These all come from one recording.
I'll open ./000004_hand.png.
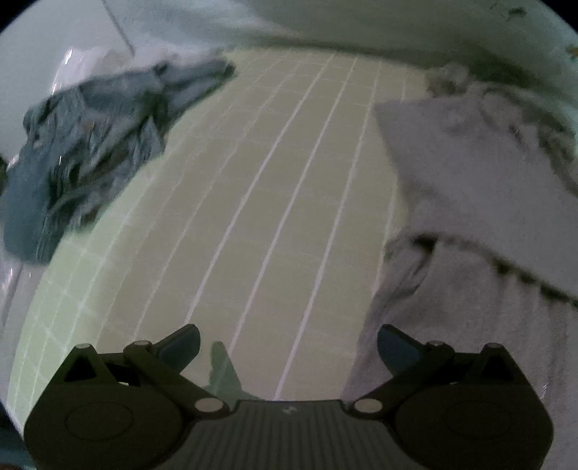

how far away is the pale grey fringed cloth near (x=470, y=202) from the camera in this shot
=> 16.6 centimeters
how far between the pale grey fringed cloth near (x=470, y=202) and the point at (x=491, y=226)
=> 2.5 centimeters
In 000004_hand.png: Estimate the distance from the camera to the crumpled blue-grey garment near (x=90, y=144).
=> 21.9 centimeters
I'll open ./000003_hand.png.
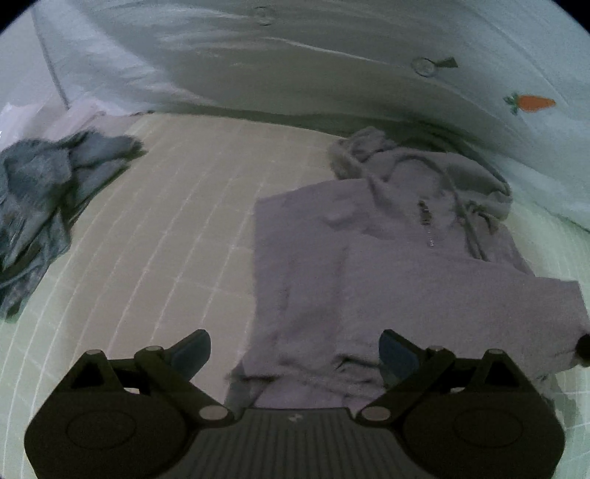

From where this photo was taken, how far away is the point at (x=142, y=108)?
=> 40.3 centimeters
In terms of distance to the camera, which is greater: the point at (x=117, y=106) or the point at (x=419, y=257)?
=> the point at (x=117, y=106)
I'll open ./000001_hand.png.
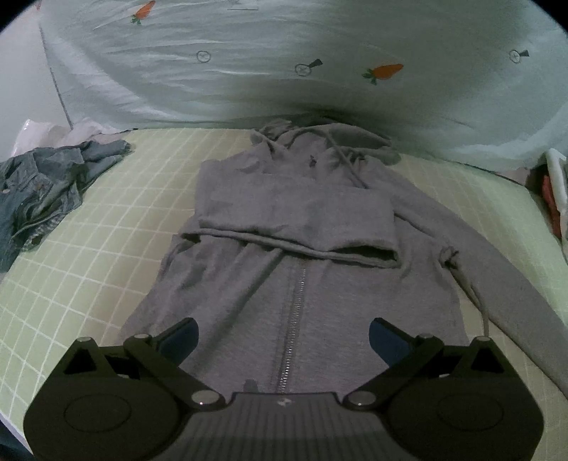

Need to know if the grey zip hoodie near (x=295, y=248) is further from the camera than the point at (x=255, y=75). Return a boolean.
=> false
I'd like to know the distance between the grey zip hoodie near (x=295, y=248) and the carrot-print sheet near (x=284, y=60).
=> 34.3 centimeters
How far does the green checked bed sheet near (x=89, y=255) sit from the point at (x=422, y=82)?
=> 60.0 centimeters
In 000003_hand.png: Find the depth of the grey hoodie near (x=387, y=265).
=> 23.5 centimeters
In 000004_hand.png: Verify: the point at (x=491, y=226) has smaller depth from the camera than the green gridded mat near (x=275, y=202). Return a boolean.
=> true
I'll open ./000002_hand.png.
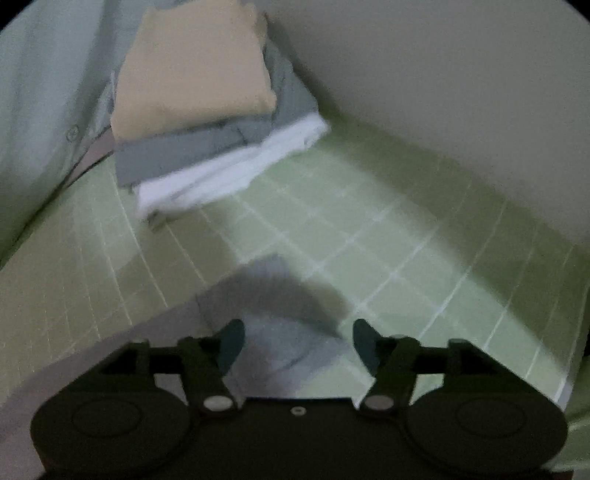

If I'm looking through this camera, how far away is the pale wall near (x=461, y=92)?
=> 20.4 centimeters
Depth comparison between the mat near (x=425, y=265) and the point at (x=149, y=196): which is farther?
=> the point at (x=149, y=196)
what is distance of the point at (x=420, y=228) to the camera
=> 22.9 centimeters
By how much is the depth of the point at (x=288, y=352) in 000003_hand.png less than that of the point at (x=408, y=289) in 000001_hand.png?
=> 8.9 centimeters
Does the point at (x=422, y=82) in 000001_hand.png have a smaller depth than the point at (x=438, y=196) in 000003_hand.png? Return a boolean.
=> false
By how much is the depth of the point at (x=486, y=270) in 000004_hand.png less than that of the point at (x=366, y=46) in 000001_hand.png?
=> 16.8 centimeters
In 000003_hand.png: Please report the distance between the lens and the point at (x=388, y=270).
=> 23.2 centimeters
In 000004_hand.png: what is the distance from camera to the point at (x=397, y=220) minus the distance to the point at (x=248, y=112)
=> -8.1 centimeters
